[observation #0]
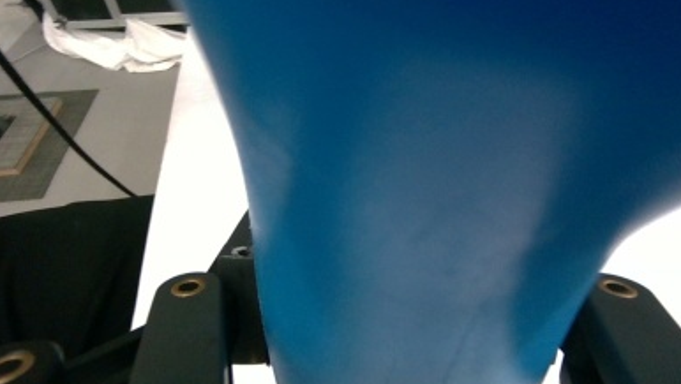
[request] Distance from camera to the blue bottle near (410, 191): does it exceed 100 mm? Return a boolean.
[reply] False
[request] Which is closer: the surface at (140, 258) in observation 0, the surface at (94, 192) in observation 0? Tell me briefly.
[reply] The surface at (140, 258) in observation 0, it seems.
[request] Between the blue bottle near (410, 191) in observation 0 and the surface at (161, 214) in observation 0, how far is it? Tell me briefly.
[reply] 295 mm
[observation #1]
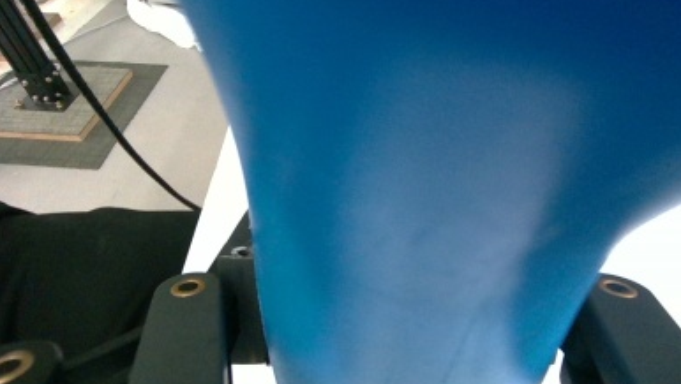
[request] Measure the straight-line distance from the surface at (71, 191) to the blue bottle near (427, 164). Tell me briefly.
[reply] ~1387 mm
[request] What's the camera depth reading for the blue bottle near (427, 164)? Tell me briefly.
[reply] 45 mm, roughly.
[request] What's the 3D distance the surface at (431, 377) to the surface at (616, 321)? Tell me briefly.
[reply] Best guess: 33 mm.
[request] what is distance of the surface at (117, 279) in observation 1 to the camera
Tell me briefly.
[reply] Depth: 335 mm.
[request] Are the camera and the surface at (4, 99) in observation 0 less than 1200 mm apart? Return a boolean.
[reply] False
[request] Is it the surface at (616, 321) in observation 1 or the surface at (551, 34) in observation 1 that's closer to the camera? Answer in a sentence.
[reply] It looks like the surface at (551, 34) in observation 1 is nearer.
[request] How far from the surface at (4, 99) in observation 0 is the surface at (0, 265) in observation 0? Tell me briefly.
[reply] The distance is about 1649 mm.
